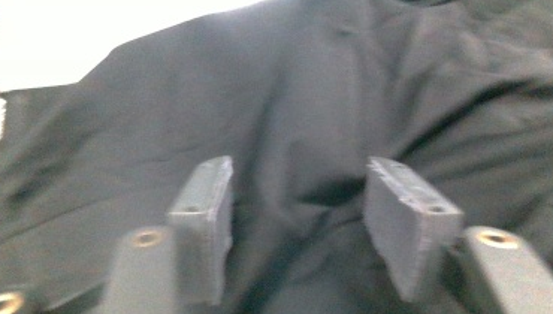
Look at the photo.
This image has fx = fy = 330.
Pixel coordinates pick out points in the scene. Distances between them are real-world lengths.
A straight line from the spot at pixel 45,208 to the spot at pixel 141,142 would be 0.05 meters long.
The spot at pixel 141,142 is farther from the camera than the spot at pixel 444,260 by 0.08 meters.
From where the picture was taken, the spot at pixel 343,196 is about 0.13 meters away.
The spot at pixel 45,208 sits 0.14 meters from the camera.
Comparing how far the spot at pixel 535,51 and the spot at pixel 357,260 are from the camera, the farther is the spot at pixel 535,51.
